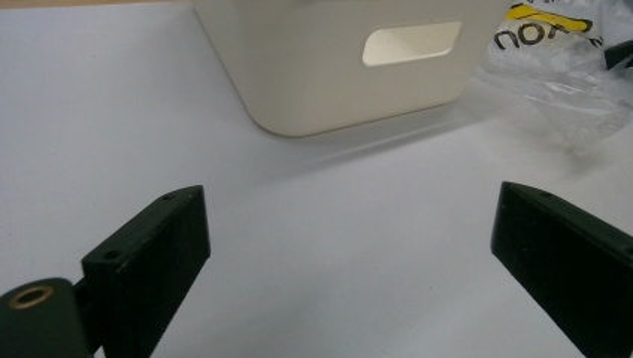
I need the actual distance from pixel [284, 327] to pixel [611, 288], not the on-screen one. Tell me briefly. Answer: Around 4.5 inches, point to point.
Tell me the distance from the viewpoint to pixel [462, 51]. Tell me briefly. Answer: Its depth is about 8.5 inches.
Which of pixel [411, 30] or pixel [236, 44] is the shorter distance from the camera? Tell me briefly. Answer: Looks like pixel [236, 44].
Camera distance of pixel [611, 288]? Tell me briefly. Answer: The depth is 2.5 inches.
Pixel [58, 109] — depth? Tell me briefly. Answer: Roughly 8.6 inches from the viewpoint.
Please determine how far apart pixel [236, 44] and pixel [411, 30] are. Tell me briefly. Answer: I get 7.8 inches.
Please tell me the depth of pixel [284, 327] as seen from the camera. Tell me briefly. Answer: Maybe 5.5 inches.
